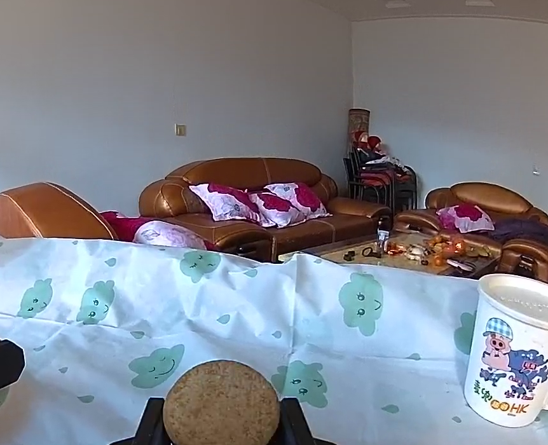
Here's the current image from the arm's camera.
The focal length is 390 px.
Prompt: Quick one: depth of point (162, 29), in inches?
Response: 108.4 in

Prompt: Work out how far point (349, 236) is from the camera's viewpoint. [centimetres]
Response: 311.7 cm

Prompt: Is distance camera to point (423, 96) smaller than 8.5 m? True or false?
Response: true

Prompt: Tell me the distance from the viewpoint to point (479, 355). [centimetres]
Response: 25.7 cm

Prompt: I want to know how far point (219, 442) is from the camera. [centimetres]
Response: 8.9 cm

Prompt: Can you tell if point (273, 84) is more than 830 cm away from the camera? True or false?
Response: false

